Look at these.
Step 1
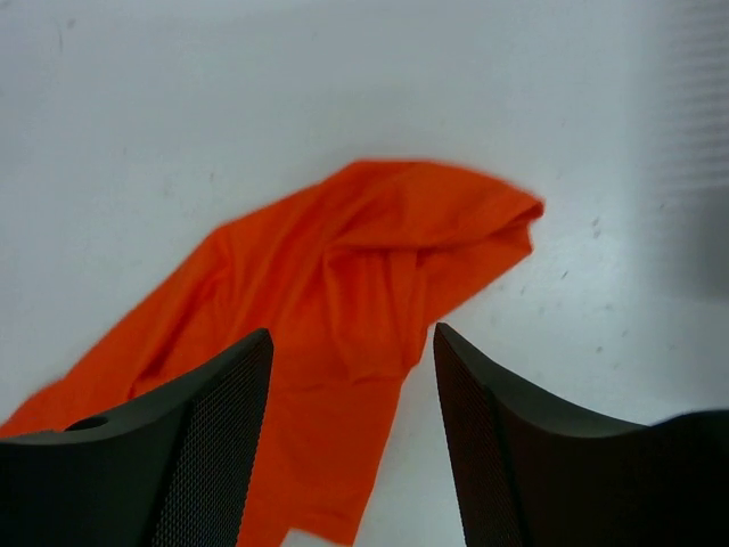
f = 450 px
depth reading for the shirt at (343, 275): 34 centimetres
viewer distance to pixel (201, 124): 39 centimetres
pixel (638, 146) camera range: 32 centimetres
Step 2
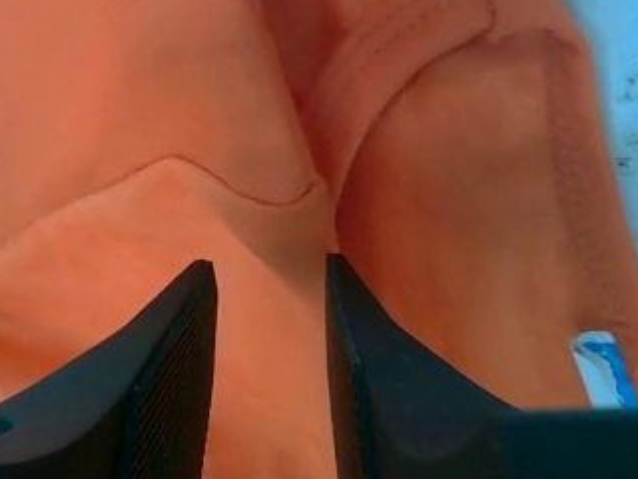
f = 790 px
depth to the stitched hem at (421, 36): 14 centimetres
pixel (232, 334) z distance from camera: 20 centimetres
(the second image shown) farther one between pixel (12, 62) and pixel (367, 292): Pixel (12, 62)
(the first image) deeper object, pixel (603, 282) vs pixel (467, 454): Pixel (603, 282)
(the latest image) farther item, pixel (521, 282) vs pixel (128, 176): Pixel (128, 176)
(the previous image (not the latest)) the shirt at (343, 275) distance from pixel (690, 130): 27 centimetres
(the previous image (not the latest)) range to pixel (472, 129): 34 centimetres
